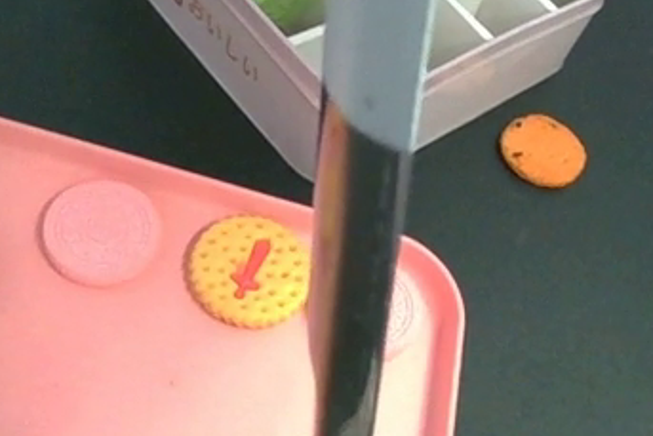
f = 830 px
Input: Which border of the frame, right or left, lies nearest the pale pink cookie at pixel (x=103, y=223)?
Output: Left
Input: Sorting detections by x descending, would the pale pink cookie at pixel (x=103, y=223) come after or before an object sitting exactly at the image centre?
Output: After
